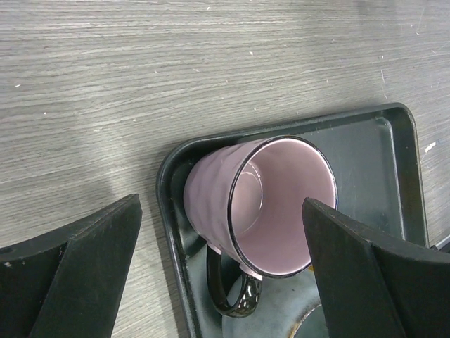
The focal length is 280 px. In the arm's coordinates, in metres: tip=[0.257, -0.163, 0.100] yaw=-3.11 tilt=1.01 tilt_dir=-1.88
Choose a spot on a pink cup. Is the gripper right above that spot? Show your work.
Pink cup: at (247, 189)
Where the gripper would land: (213, 200)
Gap right in the image ~ 0.069 m
Gap up in the image ~ 0.004 m
Image right, in the arm's axes = (cos(yaw), sin(yaw)) = (cos(-3.11), sin(-3.11)) = (-1.000, -0.032)
Image up, in the arm's axes = (-sin(yaw), cos(yaw)) = (0.032, -1.000)
Move = gap right * image right + gap up * image up = 0.069 * (-1.000, -0.032) + 0.004 * (0.032, -1.000) = (-0.069, -0.006) m
New position = tip + move = (0.257, -0.163) + (-0.069, -0.006) = (0.188, -0.169) m
Length of the move = sqrt((-0.069)**2 + (-0.006)**2) = 0.069 m
Lined up (within 0.02 m)? 0.069 >= 0.02, so no
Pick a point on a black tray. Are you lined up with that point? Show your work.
Black tray: at (368, 144)
Where the gripper would land: (213, 200)
Gap right in the image ~ 0.250 m
Gap up in the image ~ 0.060 m
Image right, in the arm's axes = (cos(yaw), sin(yaw)) = (cos(-3.11), sin(-3.11)) = (-1.000, -0.032)
Image up, in the arm's axes = (-sin(yaw), cos(yaw)) = (0.032, -1.000)
Move = gap right * image right + gap up * image up = 0.250 * (-1.000, -0.032) + 0.060 * (0.032, -1.000) = (-0.248, -0.068) m
New position = tip + move = (0.257, -0.163) + (-0.248, -0.068) = (0.009, -0.231) m
Length of the move = sqrt((-0.248)**2 + (-0.068)**2) = 0.257 m
Lined up (within 0.02 m)? 0.257 >= 0.02, so no
